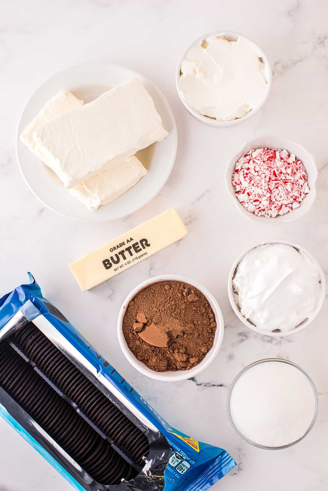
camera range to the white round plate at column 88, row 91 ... 52 cm
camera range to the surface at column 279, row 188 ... 50 cm
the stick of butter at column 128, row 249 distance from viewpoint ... 52 cm
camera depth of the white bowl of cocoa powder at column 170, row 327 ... 49 cm
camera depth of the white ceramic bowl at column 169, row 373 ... 50 cm
